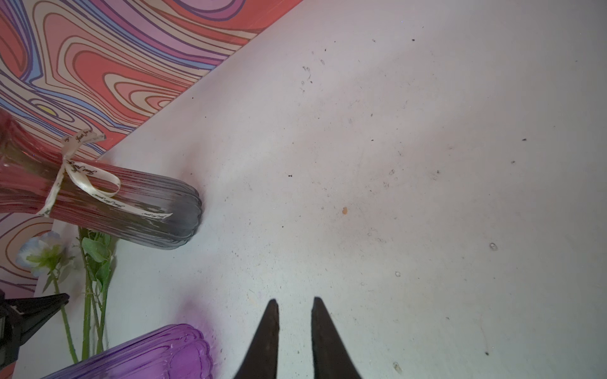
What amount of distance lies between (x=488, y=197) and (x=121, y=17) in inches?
24.17

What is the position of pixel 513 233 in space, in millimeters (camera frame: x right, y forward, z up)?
(181, 172, -34)

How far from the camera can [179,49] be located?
456 millimetres

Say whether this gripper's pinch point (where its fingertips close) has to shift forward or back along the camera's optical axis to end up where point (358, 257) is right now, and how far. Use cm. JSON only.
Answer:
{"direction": "forward", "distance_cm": 12.4}

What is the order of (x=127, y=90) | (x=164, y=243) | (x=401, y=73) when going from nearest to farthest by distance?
(x=401, y=73)
(x=164, y=243)
(x=127, y=90)

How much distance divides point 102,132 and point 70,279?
0.354 m

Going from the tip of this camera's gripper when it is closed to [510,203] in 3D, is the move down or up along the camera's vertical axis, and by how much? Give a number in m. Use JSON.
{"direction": "up", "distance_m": 0.039}

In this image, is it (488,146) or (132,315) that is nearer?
(488,146)

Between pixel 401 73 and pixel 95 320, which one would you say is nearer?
pixel 401 73

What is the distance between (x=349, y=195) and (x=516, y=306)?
0.153 m

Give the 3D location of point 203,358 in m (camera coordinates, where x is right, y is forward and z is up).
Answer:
(-0.100, 0.244, -0.183)

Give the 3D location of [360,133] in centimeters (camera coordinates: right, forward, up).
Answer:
(8.5, 26.0, 6.3)

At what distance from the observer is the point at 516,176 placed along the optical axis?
18.2cm

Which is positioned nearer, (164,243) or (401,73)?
(401,73)

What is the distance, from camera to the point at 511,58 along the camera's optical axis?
20.9cm

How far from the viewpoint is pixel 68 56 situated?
427 millimetres

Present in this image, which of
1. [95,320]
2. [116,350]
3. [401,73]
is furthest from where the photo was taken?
[95,320]

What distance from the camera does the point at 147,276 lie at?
0.358 meters

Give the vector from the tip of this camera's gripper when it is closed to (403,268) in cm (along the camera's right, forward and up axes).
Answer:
(10.6, 10.4, -1.9)

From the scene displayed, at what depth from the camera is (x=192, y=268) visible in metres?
0.317

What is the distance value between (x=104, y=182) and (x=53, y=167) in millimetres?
40

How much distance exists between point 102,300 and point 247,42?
21.96 inches

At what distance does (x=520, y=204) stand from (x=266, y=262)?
0.250m

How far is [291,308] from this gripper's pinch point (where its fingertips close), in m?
0.159

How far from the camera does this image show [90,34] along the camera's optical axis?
407mm

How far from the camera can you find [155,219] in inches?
10.78

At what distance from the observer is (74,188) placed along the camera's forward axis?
0.214 meters
